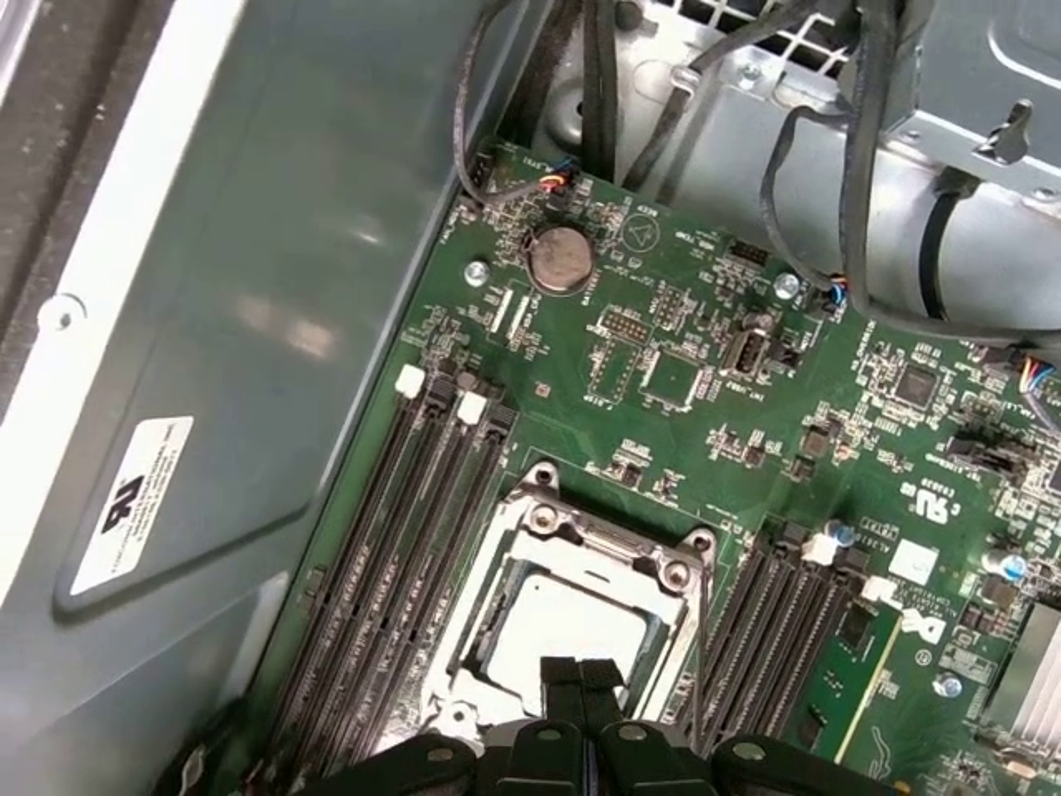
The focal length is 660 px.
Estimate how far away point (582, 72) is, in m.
0.23
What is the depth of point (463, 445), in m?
0.21
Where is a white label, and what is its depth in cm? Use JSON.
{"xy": [141, 481], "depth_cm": 10.8}
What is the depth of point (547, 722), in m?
0.11
